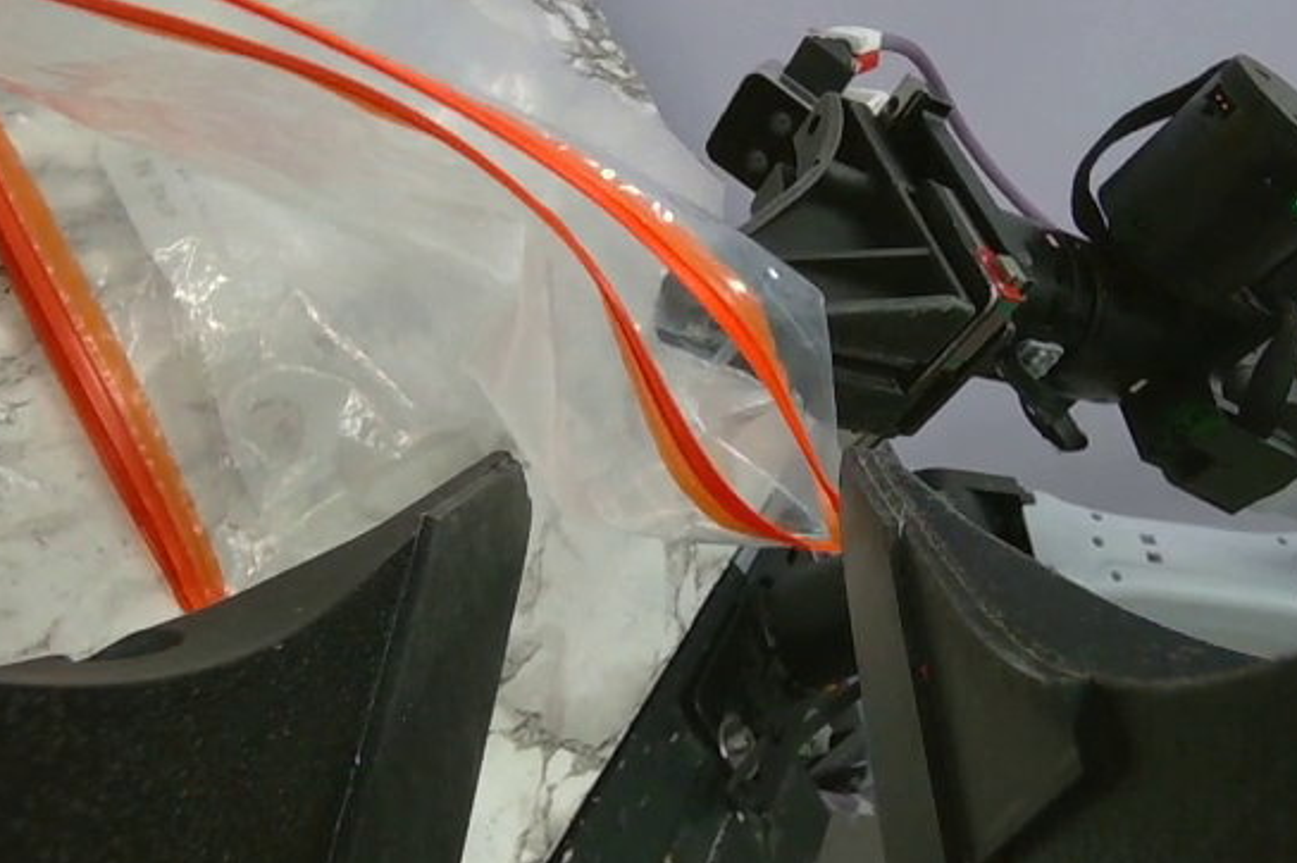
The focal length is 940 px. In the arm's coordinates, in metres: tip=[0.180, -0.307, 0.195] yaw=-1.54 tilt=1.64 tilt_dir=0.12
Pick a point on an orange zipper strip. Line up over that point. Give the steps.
Orange zipper strip: at (84, 351)
Where the gripper would land: (93, 761)
Offset right in the picture ≈ -0.053 m
Offset up in the picture ≈ 0.094 m
Picture right, in the arm's axes = (cos(yaw), sin(yaw)) = (cos(-1.54), sin(-1.54)) = (0.031, -1.000)
Picture up, in the arm's axes = (-sin(yaw), cos(yaw)) = (1.000, 0.031)
Move = offset right × picture right + offset up × picture up = -0.053 × (0.031, -1.000) + 0.094 × (1.000, 0.031) = (0.092, 0.056) m
New position = tip + move = (0.180, -0.307) + (0.092, 0.056) = (0.272, -0.251) m
Distance to move = √(0.092² + 0.056²) = 0.108 m
Lined up before moving (within 0.02 m)? 0.108 ≥ 0.02, so no
